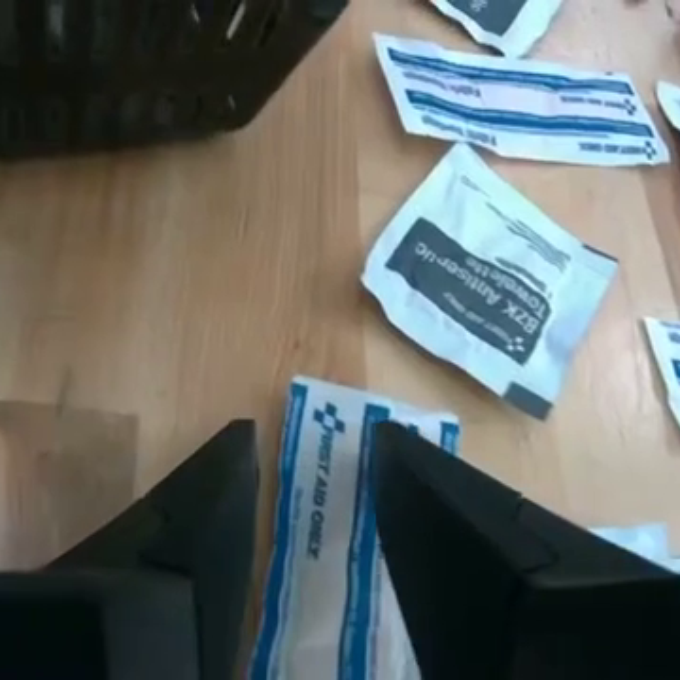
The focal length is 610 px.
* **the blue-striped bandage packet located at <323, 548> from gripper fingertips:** 17 millimeters.
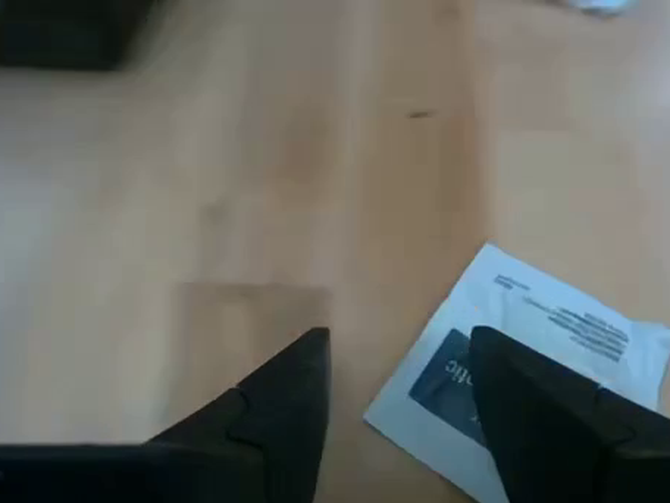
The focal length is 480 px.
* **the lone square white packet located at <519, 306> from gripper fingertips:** 34 millimeters.
